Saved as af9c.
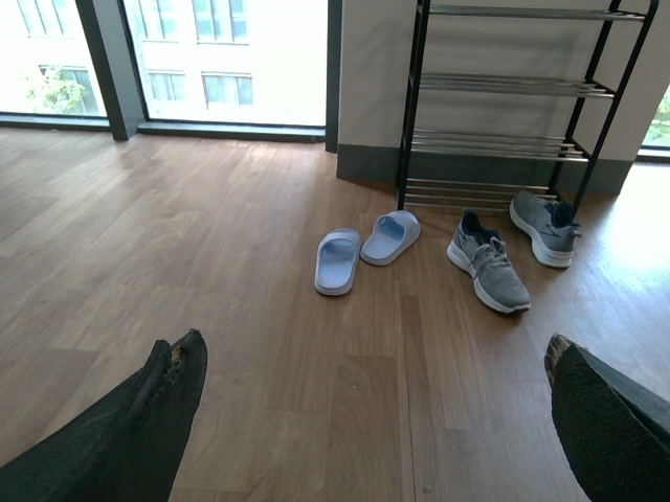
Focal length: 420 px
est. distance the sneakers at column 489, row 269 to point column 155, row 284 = 74.0 cm
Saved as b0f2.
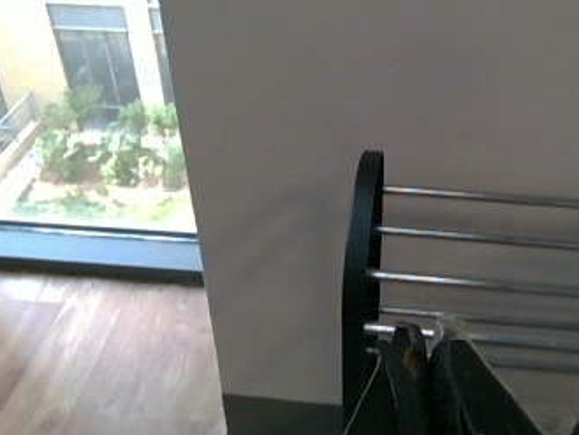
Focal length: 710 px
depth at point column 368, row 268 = 48.2 cm
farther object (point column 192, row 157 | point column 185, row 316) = point column 185, row 316
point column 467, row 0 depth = 50.8 cm
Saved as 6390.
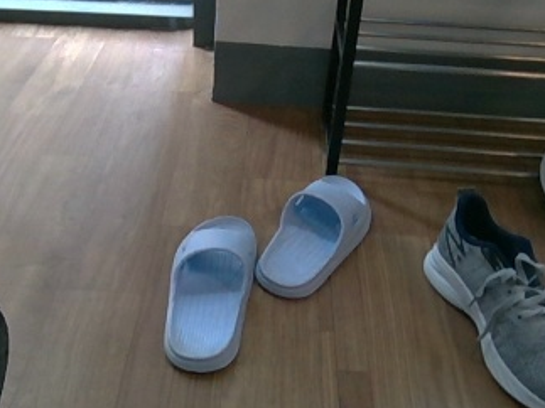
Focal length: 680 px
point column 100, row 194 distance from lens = 98.1 cm
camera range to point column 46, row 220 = 92.1 cm
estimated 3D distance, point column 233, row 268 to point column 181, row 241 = 11.3 cm
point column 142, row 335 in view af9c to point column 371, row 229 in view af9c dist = 63.7 cm
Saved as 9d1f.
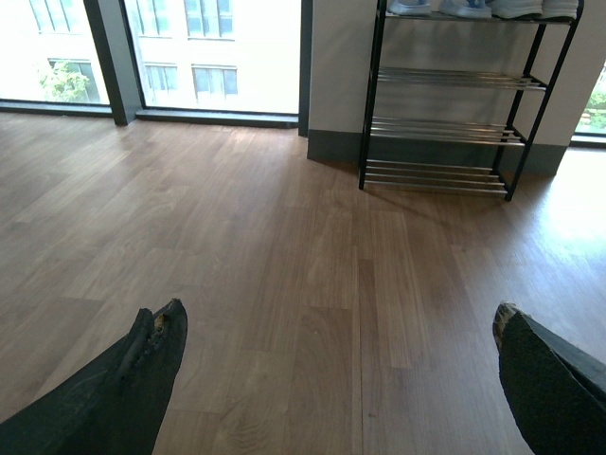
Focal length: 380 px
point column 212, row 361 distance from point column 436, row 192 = 89.0 cm
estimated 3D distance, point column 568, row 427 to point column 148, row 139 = 186.0 cm
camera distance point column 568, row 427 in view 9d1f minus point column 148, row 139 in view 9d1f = -163.6 cm
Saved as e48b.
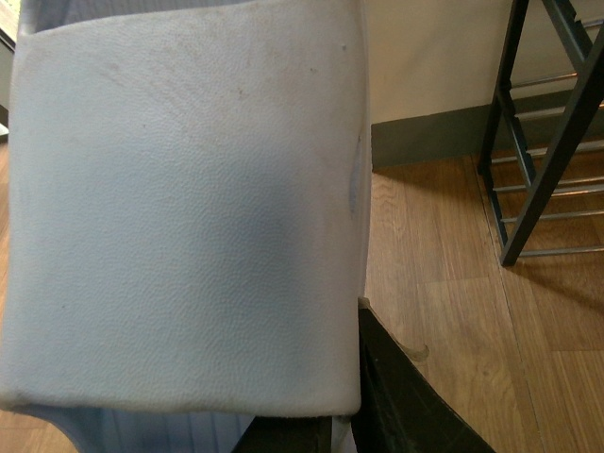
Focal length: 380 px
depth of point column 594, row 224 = 56.8 cm
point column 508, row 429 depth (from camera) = 46.3 cm
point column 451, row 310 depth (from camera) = 55.5 cm
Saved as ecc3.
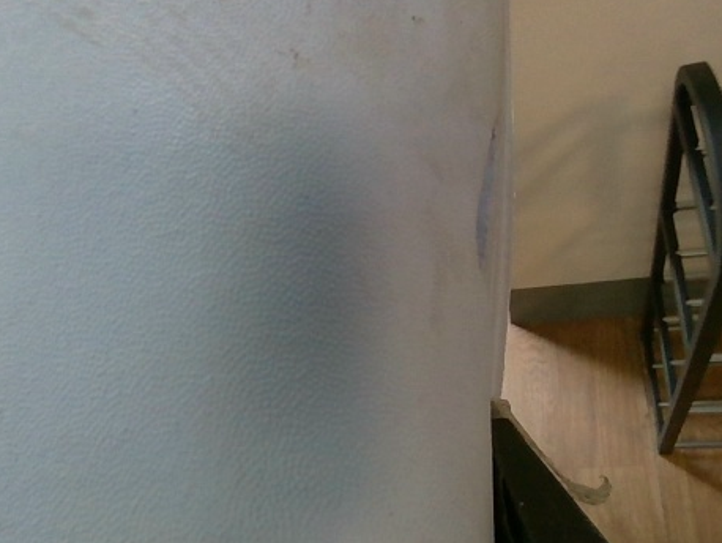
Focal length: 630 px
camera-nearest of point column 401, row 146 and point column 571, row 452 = point column 401, row 146
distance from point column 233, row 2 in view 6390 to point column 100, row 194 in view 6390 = 45.1 cm
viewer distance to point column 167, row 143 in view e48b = 6.3 cm
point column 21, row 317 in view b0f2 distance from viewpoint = 114.8 cm
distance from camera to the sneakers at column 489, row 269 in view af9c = 90.9 cm
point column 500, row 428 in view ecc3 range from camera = 7.9 cm
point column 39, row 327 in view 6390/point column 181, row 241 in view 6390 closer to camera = point column 39, row 327 in view 6390
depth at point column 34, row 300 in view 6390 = 79.0 cm
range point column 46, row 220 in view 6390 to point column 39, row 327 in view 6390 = 21.0 cm
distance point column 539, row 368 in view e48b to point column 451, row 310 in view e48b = 12.9 cm
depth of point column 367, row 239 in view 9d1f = 100.2 cm
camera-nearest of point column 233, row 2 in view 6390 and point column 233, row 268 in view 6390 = point column 233, row 268 in view 6390
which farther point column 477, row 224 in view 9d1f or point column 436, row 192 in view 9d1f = point column 436, row 192 in view 9d1f
